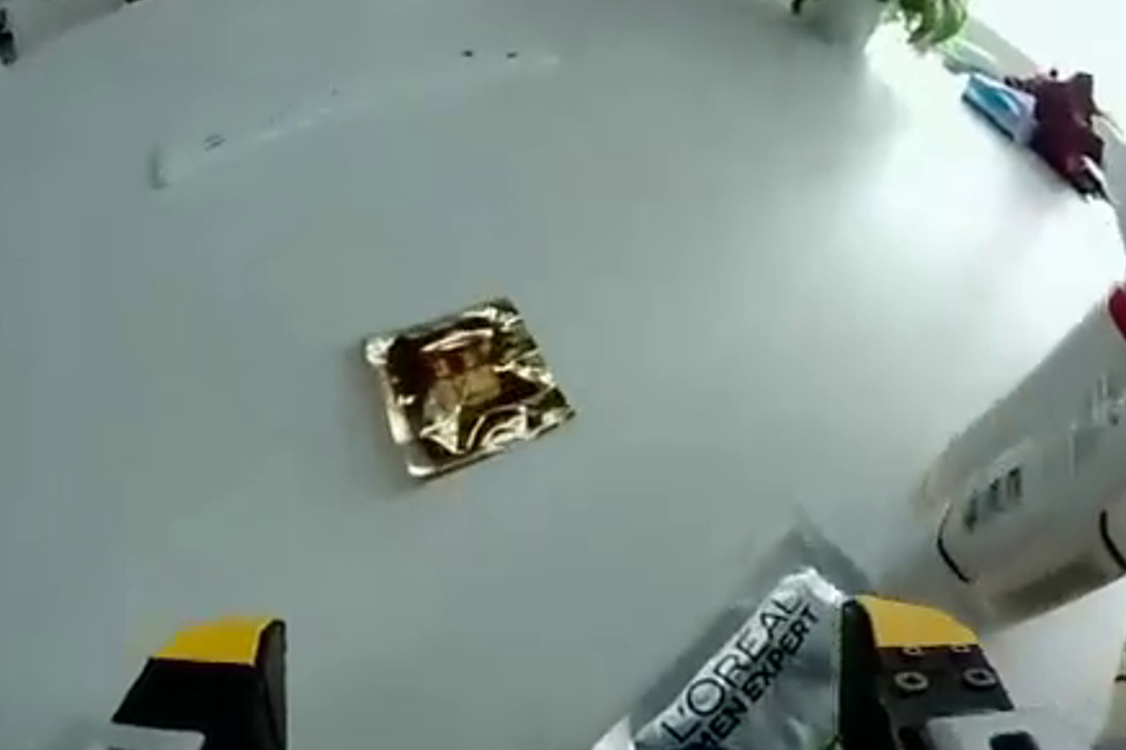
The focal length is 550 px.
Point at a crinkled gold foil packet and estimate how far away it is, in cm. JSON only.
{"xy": [470, 387], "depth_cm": 20.0}
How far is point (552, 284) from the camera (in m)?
0.238
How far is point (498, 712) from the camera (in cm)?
13.7
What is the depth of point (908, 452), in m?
0.213
